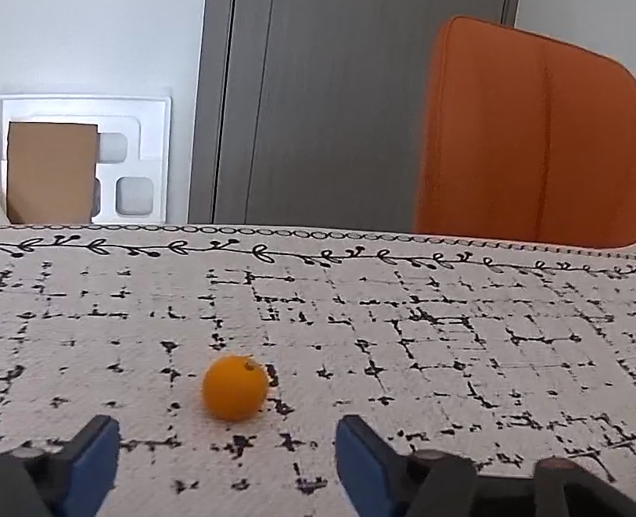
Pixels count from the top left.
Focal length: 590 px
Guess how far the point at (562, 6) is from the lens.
That's 136.3 centimeters.
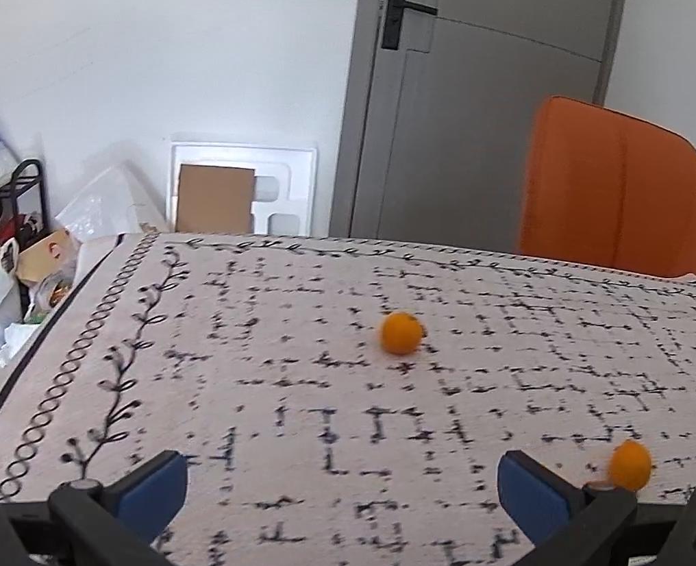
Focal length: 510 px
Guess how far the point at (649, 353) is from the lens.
That's 33.4 centimeters.
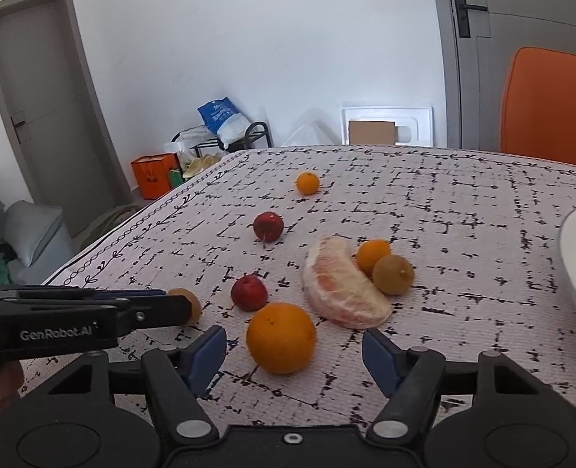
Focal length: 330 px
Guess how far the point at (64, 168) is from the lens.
That's 212.5 centimeters.
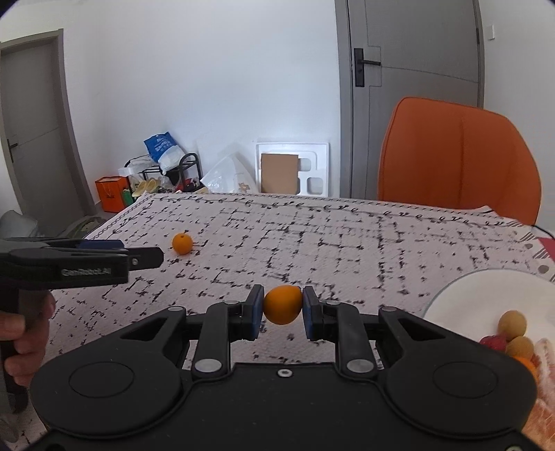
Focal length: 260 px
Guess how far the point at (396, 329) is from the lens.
That's 7.3 centimeters.
